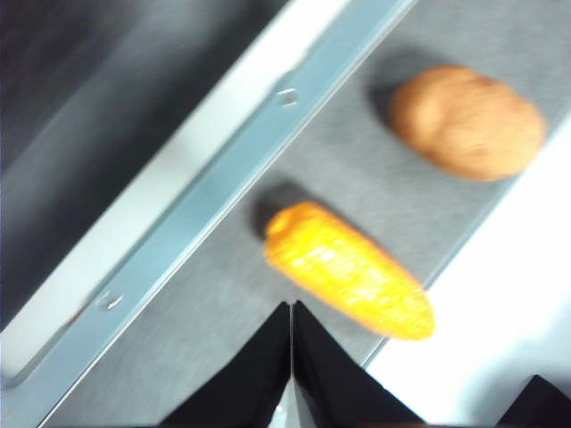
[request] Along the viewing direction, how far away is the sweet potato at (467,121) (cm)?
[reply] 21.7
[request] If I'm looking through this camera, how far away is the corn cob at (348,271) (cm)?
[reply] 22.6
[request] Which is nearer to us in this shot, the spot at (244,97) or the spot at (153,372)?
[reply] spot at (244,97)
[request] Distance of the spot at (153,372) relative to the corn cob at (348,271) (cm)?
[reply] 14.0
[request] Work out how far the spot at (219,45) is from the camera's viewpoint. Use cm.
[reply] 23.2
